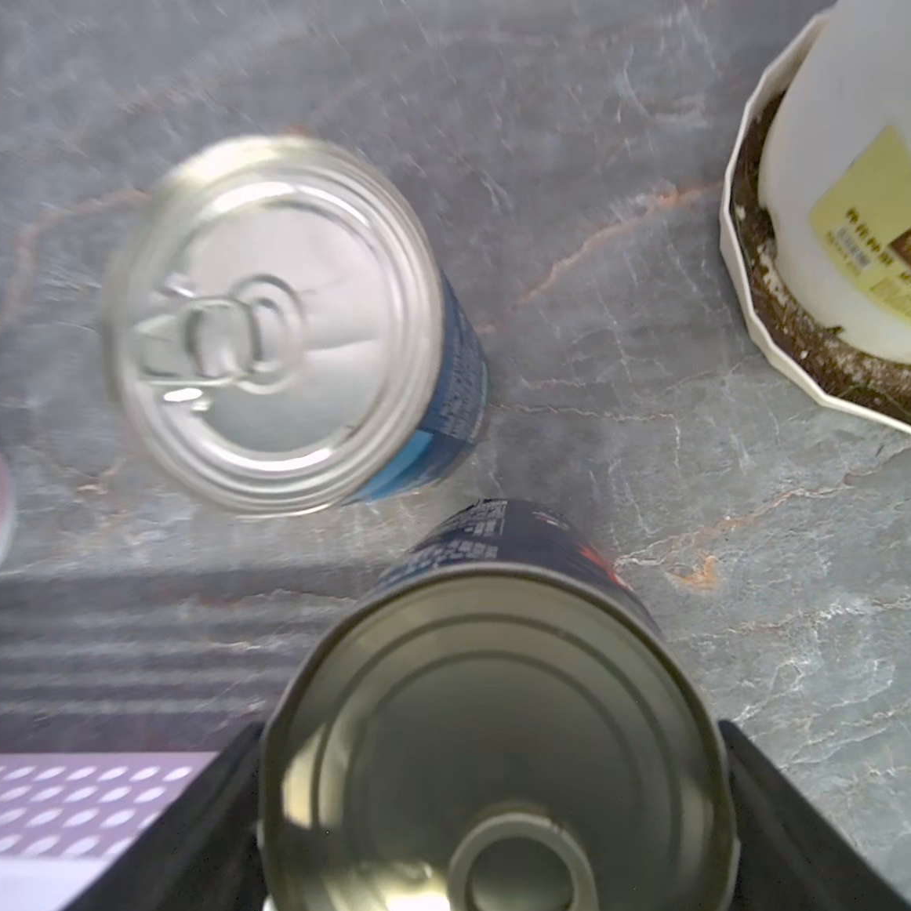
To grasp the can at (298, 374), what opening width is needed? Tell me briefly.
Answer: About 8.4 cm.
